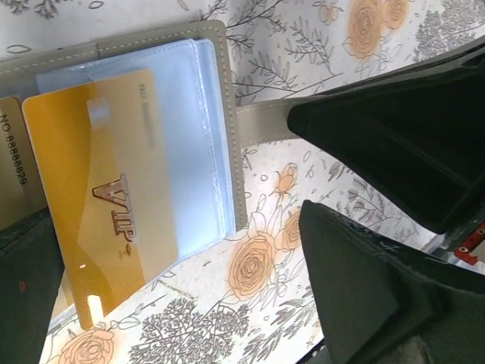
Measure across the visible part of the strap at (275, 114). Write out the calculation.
Actual size ≈ 2.1 cm
Edge pixels: (273, 100), (280, 140)
Size in the image = √((280 - 273)² + (140 - 100)²) = 41 px
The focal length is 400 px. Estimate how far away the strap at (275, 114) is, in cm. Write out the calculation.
Distance = focal length × actual size / size in the image = 400 × 2.1 / 41 = 20.5 cm
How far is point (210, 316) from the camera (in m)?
0.221
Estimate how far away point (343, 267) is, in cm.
10.9
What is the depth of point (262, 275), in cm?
24.4
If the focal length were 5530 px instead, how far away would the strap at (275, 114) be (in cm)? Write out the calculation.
Distance = focal length × actual size / size in the image = 5530 × 2.1 / 41 = 283.2 cm
